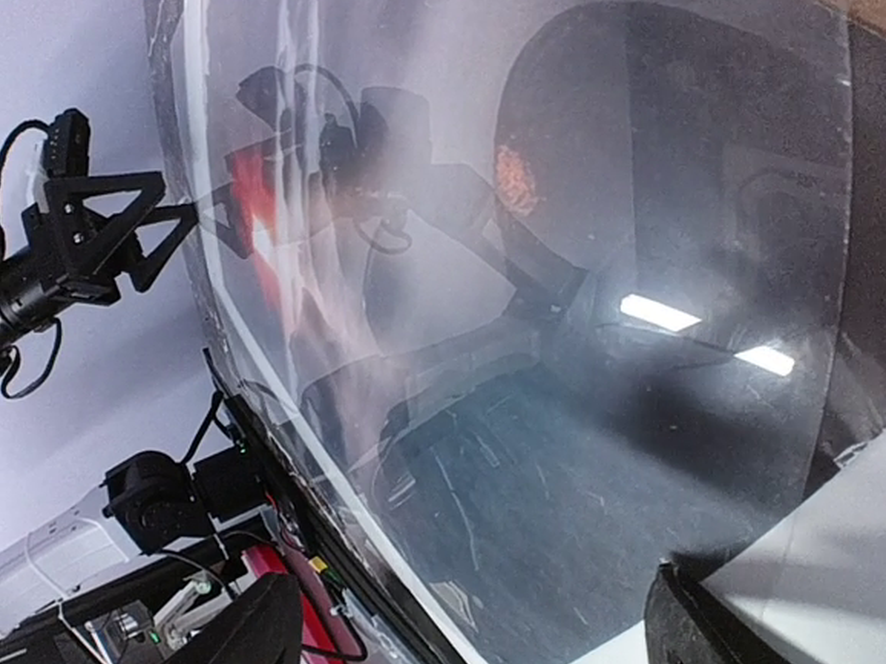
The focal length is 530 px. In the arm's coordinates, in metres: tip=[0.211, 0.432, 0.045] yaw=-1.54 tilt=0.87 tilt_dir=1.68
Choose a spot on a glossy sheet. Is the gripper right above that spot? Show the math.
Glossy sheet: at (526, 278)
Going straight down, the gripper lands at: (580, 525)
Error right in the image ≈ -0.019 m
Error up in the image ≈ 0.053 m
Image right, in the arm's axes = (cos(yaw), sin(yaw)) = (cos(-1.54), sin(-1.54)) = (0.031, -1.000)
Image up, in the arm's axes = (-sin(yaw), cos(yaw)) = (1.000, 0.031)
Move = error right × image right + error up × image up = -0.019 × (0.031, -1.000) + 0.053 × (1.000, 0.031) = (0.052, 0.021) m
New position = tip + move = (0.211, 0.432) + (0.052, 0.021) = (0.263, 0.453) m
Distance to move = √(0.052² + 0.021²) = 0.056 m
Lined up (within 0.02 m)? 0.056 ≥ 0.02, so no
